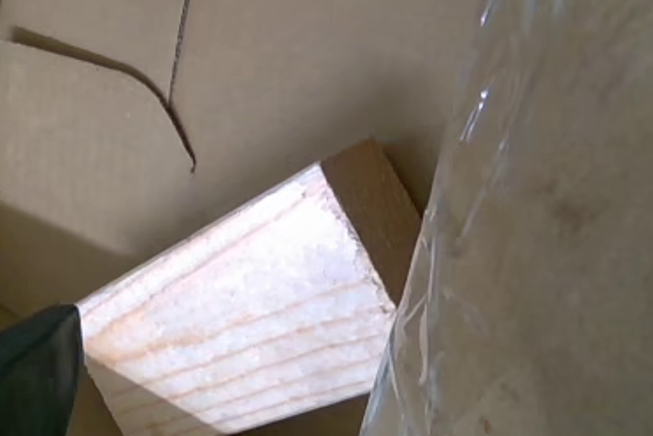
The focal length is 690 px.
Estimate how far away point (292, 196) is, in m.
0.178
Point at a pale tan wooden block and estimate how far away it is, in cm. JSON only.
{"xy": [250, 327], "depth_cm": 20.0}
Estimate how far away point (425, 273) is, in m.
0.094
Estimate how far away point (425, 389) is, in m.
0.089
